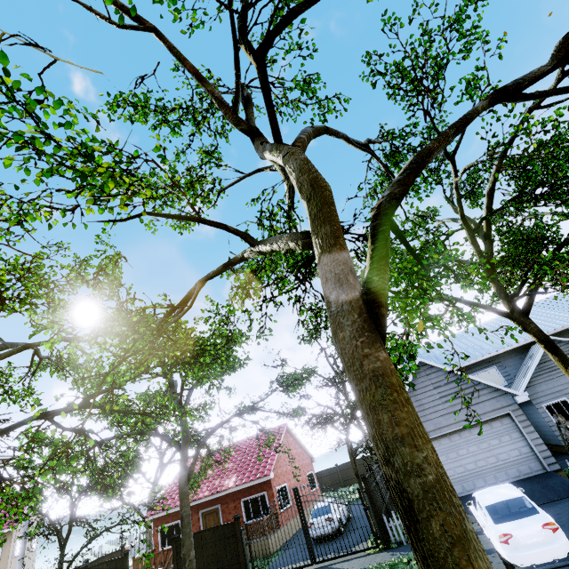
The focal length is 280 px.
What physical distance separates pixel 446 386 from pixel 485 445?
2895mm

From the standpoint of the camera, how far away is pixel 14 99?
3.01 meters

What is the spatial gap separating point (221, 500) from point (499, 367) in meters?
22.1

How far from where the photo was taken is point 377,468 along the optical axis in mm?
17375

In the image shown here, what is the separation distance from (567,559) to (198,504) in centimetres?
2073

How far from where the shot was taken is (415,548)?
2.03m

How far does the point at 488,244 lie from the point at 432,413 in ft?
28.8

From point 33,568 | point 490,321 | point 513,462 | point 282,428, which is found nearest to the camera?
point 513,462

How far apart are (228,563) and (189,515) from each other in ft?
10.9

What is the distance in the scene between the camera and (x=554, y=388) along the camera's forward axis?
55.9 ft

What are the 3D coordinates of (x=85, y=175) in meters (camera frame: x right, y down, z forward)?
(-2.52, -1.38, 3.61)

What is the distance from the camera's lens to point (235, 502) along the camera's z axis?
19656 millimetres

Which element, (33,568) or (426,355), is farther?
(33,568)

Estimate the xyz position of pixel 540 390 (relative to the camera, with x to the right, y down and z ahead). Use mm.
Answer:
(15510, 6424, 17203)

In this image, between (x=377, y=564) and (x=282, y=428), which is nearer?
(x=377, y=564)

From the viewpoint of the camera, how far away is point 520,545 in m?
7.38

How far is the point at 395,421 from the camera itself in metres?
2.29

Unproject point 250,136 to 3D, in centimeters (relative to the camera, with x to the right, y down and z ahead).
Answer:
(-75, -323, 620)

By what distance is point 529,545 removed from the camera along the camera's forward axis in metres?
7.32

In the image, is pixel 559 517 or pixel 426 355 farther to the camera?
pixel 426 355

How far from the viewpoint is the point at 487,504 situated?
8680 millimetres

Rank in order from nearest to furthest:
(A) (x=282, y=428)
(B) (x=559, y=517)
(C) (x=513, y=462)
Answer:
(B) (x=559, y=517) < (C) (x=513, y=462) < (A) (x=282, y=428)

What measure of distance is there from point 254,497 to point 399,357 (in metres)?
19.1
